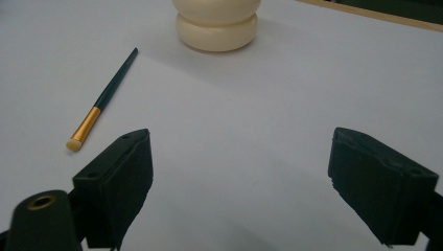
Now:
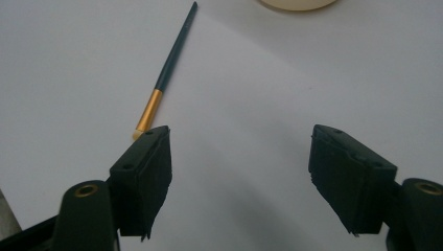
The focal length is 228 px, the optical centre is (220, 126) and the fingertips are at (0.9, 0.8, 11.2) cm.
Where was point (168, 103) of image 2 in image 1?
[107, 119]
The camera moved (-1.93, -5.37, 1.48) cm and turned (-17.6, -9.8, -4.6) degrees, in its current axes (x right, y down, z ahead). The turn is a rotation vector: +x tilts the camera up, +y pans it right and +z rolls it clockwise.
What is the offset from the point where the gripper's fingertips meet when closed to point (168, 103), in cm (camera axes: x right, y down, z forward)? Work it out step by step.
Same point in image 1: (107, 119)
Lens distortion: small
Without the rotation = (107, 119) rotated by (17.6, 9.8, 4.6) degrees = (151, 41)
Disparity in y = 41 − 103 = -62 px
Pixels from centre = 41 − 126 = -85 px
Depth = (focal length × move down − pixels from centre × move ahead) ÷ disparity = (228 × (-5.37) − (-85) × 1.48) ÷ (-62) = (-1224.36 − (-125.8)) ÷ (-62) = -1098.56 ÷ (-62) = 17.7 cm
Right of the camera = (x − centre x) × depth ÷ focal length = (168 − 220) × 17.7 ÷ 228 = -4.0 cm
Down from the camera = (y − centre y) × depth ÷ focal length = (103 − 126) × 17.7 ÷ 228 = -1.8 cm
Offset = (right, down, depth) − fingertips = (-4.0, -1.8, 17.7) − (0.9, 0.8, 11.2) = (-4.9, -2.6, 6.5) cm
If I closed now, would that point be between the fingertips? no
